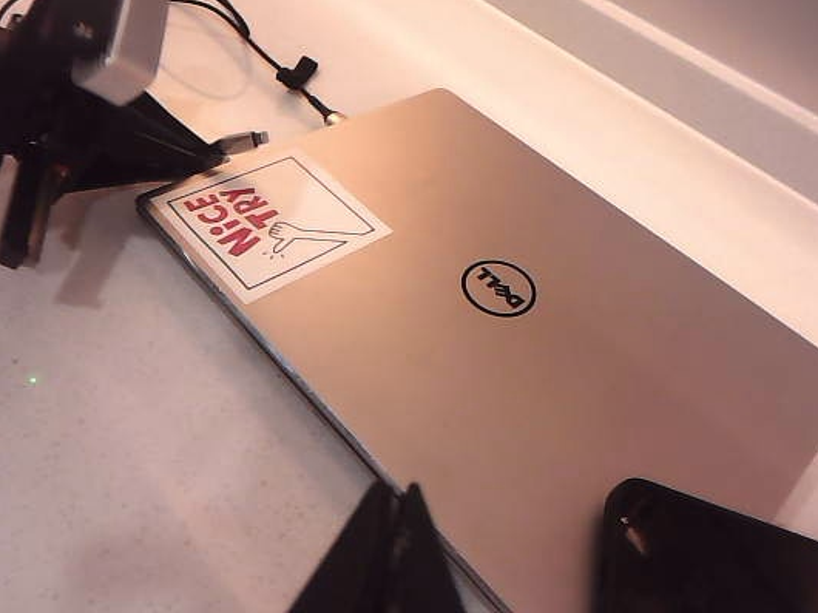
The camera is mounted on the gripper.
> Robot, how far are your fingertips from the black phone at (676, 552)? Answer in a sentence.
The black phone at (676, 552) is located 21.3 cm from the end effector's fingertips.
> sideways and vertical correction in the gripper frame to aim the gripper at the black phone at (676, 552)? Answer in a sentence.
To line the gripper up with the black phone at (676, 552) in its own frame, it should move 8.8 cm to the right and 16.1 cm down.
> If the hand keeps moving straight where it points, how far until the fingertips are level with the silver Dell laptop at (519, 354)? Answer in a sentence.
Counting only the direction the gripper points, the silver Dell laptop at (519, 354) is ahead of the jaw tips by 19.7 cm.
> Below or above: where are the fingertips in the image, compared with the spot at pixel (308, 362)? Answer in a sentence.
In the image, the fingertips are below the spot at pixel (308, 362).
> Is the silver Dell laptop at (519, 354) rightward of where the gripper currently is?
yes
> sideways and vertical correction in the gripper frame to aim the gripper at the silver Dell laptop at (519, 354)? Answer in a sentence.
The alignment correction needed for the silver Dell laptop at (519, 354) in the gripper's frame is 3.1 cm to the right and 14.1 cm down.
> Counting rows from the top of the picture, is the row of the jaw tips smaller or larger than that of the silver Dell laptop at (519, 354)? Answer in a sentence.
The row number is larger for the jaw tips.
